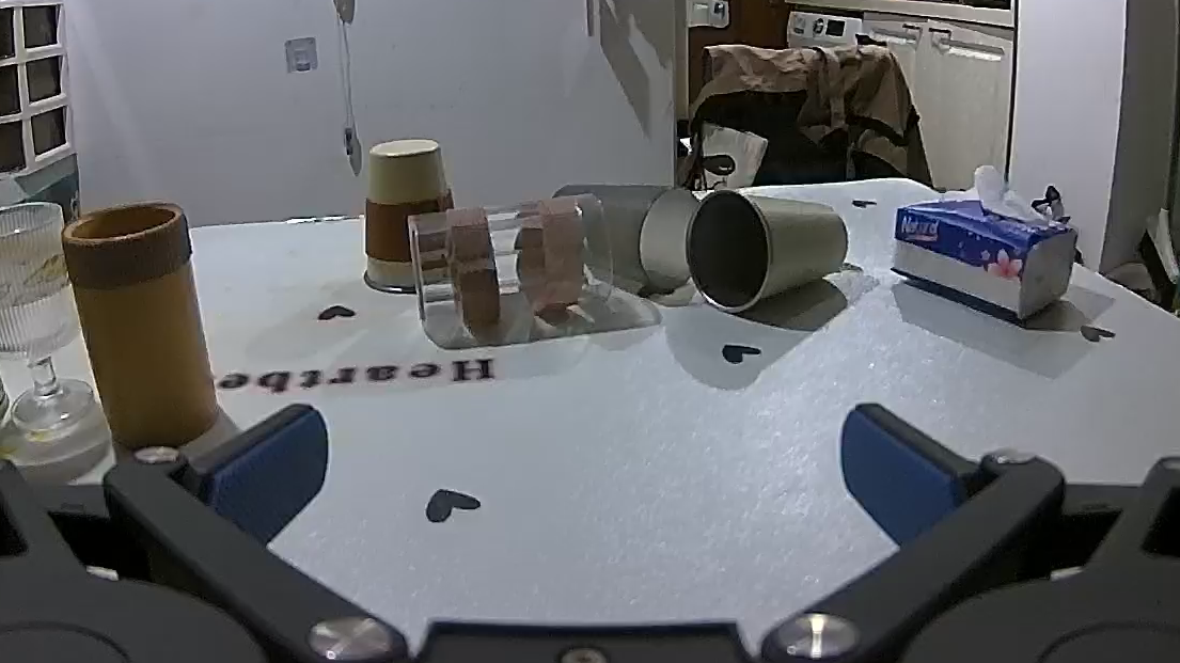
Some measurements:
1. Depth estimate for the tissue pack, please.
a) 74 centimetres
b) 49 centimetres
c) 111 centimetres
b)
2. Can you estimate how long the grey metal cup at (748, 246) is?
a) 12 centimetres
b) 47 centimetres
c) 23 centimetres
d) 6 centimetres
a)
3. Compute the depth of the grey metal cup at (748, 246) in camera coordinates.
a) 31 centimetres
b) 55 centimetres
b)
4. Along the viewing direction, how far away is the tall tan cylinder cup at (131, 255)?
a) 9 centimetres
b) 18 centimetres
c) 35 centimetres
c)
